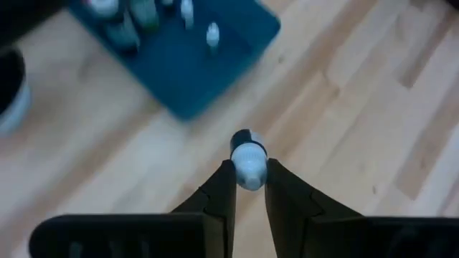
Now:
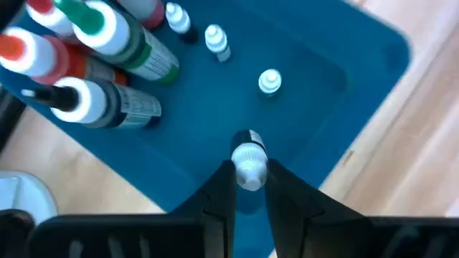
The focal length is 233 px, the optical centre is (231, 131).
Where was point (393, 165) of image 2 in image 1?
[278, 106]
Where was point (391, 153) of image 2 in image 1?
[278, 99]
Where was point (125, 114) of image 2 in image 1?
[124, 22]
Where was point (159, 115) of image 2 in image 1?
[139, 45]
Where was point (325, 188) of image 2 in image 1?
[237, 113]
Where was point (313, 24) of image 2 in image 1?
[241, 15]
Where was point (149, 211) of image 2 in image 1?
[111, 109]
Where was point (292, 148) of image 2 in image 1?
[221, 86]
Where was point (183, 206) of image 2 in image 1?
on the gripper
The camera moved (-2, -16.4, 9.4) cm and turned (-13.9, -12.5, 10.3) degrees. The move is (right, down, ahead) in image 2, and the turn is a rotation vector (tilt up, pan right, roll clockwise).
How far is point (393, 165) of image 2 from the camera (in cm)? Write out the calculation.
Same point in image 1: (278, 106)
Lens distortion: small
Corrected for the turn = (278, 106) rotated by (13.9, 12.5, -10.3) degrees = (328, 28)
Parallax in y = 28 - 165 = -137 px
Pixels from centre = 28 - 131 = -103 px
Depth = (focal length * move down - pixels from centre * move ahead) / parallax = (233 * (-16.4) - (-103) * 9.4) / (-137) = (-3821.2 - (-968.2)) / (-137) = -2853 / (-137) = 20.8 cm
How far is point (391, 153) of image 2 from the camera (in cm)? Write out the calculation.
Same point in image 1: (278, 99)
Lens distortion: small
Corrected for the turn = (278, 99) rotated by (13.9, 12.5, -10.3) degrees = (327, 19)
Parallax in y = 19 - 153 = -134 px
Pixels from centre = 19 - 131 = -112 px
Depth = (focal length * move down - pixels from centre * move ahead) / parallax = (233 * (-16.4) - (-112) * 9.4) / (-134) = (-3821.2 - (-1052.8)) / (-134) = -2768.4 / (-134) = 20.7 cm
